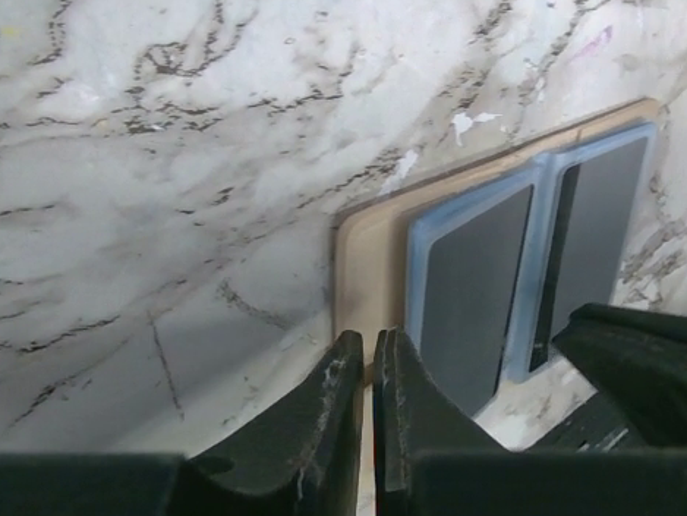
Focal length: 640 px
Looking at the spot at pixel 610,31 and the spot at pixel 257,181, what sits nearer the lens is the spot at pixel 257,181.
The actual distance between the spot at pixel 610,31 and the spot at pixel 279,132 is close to 0.129 m.
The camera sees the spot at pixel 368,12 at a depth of 0.135 m.
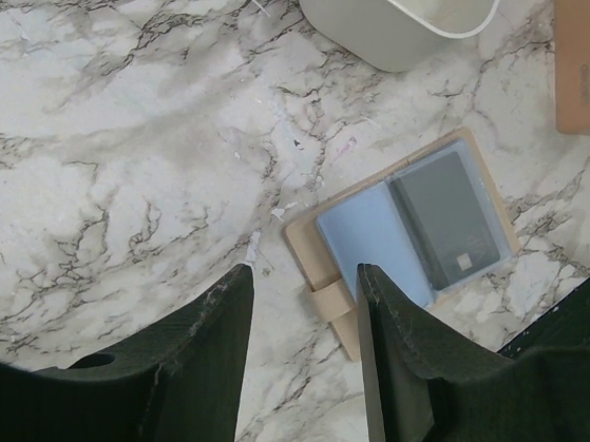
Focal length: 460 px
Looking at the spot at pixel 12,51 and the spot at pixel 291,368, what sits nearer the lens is the spot at pixel 12,51.
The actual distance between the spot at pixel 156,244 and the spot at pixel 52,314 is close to 0.066 m.
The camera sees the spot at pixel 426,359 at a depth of 0.072 m.
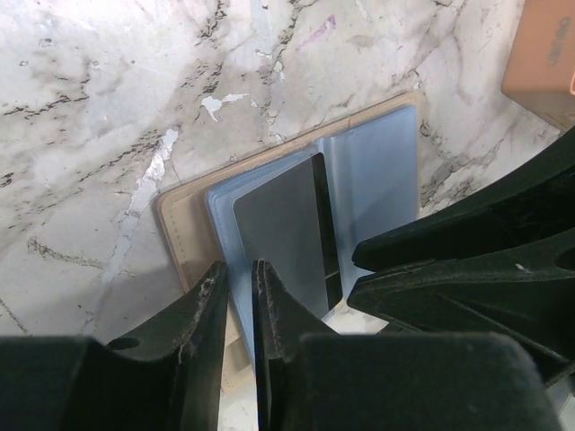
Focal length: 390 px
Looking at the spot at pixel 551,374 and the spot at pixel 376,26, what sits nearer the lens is the spot at pixel 551,374.
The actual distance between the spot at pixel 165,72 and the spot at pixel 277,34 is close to 0.051 m.
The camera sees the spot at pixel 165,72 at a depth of 0.130 m.
